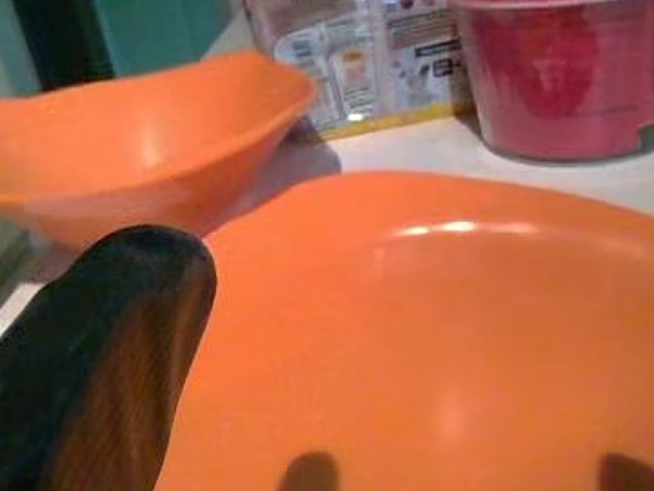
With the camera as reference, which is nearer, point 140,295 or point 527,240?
point 140,295

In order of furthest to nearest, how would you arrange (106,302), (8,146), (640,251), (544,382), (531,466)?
(8,146)
(640,251)
(544,382)
(531,466)
(106,302)

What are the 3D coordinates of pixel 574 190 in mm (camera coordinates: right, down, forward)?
(117, -26, 341)

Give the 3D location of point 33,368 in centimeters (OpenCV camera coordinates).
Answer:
(-2.6, 1.1, 6.8)

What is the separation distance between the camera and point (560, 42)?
1.084 feet

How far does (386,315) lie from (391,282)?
0.064 feet

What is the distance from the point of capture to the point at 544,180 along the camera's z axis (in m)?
0.355

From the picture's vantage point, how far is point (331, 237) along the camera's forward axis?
31.4cm

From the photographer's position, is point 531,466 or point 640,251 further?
point 640,251

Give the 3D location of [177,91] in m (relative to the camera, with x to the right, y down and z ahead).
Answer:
(-0.088, -0.091, 0.443)

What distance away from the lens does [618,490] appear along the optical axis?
0.581 feet

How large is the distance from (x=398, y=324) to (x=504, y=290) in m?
0.040

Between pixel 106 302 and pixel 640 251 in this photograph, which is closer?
pixel 106 302

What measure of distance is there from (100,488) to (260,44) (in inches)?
15.66

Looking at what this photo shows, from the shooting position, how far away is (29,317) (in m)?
0.075

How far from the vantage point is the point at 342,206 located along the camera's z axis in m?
0.328

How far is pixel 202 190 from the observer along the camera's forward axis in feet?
1.038

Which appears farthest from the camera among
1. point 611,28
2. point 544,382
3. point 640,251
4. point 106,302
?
point 611,28

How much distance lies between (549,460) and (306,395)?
79mm

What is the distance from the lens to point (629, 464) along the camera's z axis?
0.602ft

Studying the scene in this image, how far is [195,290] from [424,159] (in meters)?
0.324

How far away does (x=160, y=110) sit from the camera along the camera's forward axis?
444mm

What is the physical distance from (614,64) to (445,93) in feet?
0.445
